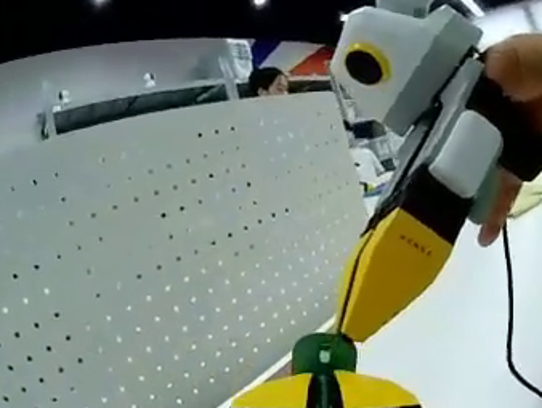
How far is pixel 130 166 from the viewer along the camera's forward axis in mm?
348

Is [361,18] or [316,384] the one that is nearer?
[316,384]

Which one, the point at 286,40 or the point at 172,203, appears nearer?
the point at 172,203

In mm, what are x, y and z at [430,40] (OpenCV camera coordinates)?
(74, -80, 136)

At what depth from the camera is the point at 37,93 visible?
222.9 cm

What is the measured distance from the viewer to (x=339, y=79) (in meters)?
0.19

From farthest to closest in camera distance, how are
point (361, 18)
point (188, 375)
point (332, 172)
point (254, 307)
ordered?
point (332, 172) > point (254, 307) > point (188, 375) > point (361, 18)

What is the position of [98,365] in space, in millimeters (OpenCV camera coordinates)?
(-187, 164, 295)

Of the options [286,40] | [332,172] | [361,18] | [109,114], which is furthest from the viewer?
[286,40]

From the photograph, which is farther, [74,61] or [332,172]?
[74,61]

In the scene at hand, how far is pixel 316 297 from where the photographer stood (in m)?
0.51

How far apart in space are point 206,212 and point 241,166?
82 millimetres

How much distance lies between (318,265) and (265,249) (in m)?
0.11

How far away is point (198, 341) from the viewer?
374 millimetres

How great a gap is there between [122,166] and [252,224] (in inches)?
7.26

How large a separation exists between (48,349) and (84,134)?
0.726 ft

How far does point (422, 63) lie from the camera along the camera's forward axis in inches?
5.73

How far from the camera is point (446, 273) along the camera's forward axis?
54.4cm

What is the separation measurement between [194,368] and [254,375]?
3.62 inches

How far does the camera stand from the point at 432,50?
0.451ft

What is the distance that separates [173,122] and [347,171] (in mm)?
325

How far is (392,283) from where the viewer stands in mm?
111

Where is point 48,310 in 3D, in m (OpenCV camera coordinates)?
(-0.225, 0.101, 0.272)
